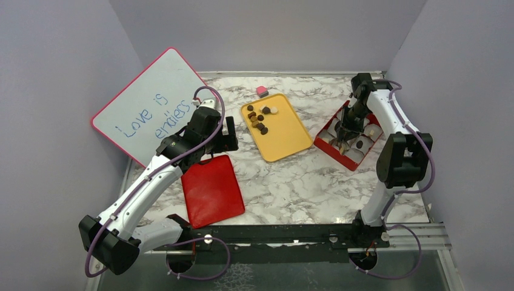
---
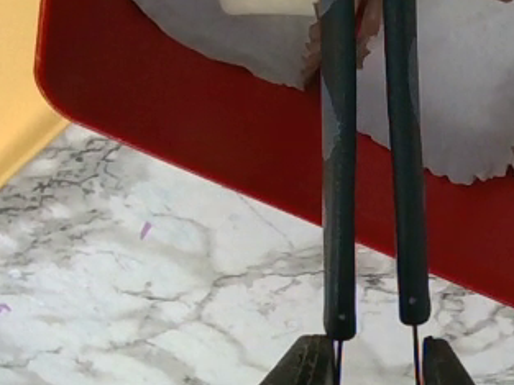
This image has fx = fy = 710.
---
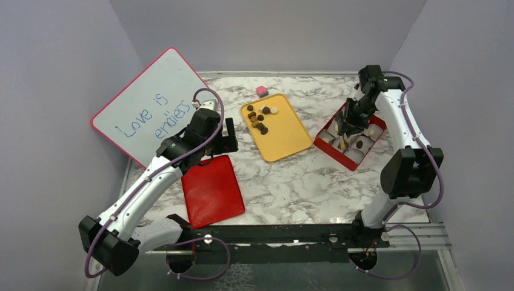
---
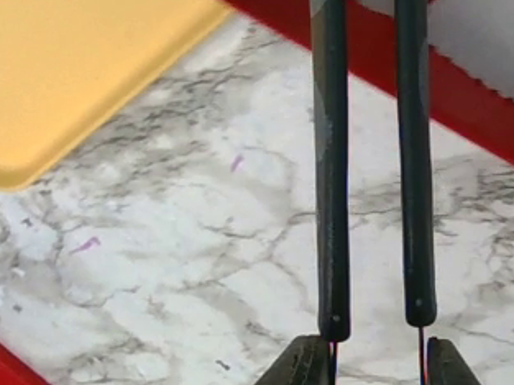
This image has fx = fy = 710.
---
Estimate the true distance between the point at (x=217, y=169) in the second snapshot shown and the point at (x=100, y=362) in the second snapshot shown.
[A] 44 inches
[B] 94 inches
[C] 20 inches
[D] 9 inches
[D] 9 inches
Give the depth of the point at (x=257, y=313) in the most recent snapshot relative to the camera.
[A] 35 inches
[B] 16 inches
[B] 16 inches
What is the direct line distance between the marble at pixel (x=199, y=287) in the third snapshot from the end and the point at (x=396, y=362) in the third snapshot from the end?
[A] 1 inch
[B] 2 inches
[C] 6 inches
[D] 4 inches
[D] 4 inches
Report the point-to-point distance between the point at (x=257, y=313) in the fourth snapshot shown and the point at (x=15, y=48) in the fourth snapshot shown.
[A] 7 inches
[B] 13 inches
[A] 7 inches
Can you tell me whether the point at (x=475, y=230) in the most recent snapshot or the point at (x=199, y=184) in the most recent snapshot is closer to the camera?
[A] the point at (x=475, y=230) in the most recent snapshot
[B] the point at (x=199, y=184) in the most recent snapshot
[A] the point at (x=475, y=230) in the most recent snapshot
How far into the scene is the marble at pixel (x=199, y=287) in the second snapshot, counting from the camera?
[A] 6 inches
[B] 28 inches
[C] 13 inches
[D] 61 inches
[C] 13 inches
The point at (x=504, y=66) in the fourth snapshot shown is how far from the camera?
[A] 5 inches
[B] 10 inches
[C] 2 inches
[B] 10 inches
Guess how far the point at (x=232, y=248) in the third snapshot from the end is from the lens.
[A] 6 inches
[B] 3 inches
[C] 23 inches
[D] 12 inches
[D] 12 inches
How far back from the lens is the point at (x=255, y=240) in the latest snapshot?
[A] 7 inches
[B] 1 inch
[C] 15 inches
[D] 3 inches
[C] 15 inches
